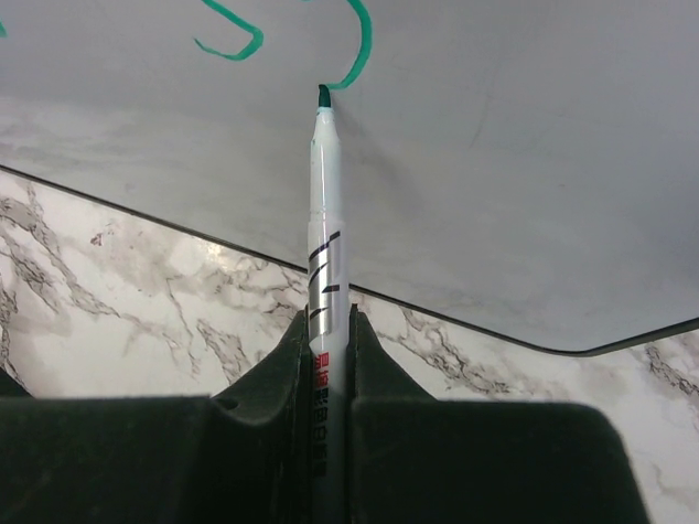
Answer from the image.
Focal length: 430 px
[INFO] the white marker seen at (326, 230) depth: 0.108 m.
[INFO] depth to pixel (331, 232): 0.109 m.
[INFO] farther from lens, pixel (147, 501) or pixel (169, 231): Pixel (169, 231).
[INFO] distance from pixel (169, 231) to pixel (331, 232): 0.184 m.
